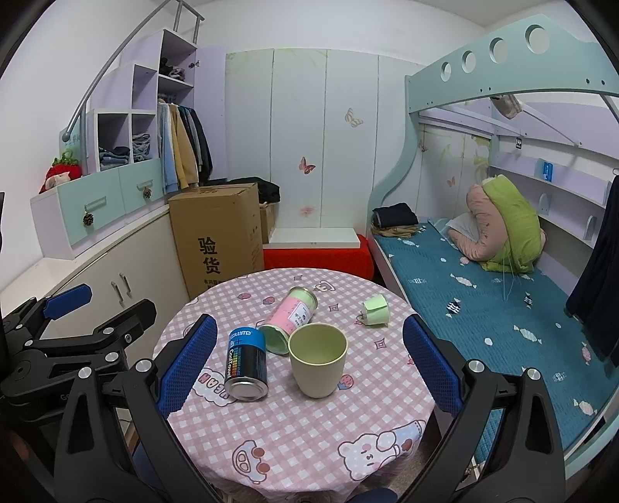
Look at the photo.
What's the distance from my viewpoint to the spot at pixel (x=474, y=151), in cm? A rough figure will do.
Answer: 159 centimetres
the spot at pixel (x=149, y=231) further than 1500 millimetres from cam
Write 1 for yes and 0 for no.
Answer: 0
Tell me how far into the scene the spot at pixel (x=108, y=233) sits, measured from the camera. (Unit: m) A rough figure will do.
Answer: 0.80 metres
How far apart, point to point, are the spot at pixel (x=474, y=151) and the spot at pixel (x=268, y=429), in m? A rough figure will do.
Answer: 2.30 metres
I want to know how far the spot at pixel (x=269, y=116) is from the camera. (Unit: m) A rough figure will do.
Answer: 1.58 metres
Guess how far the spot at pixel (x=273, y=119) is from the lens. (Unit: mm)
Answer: 1593 millimetres
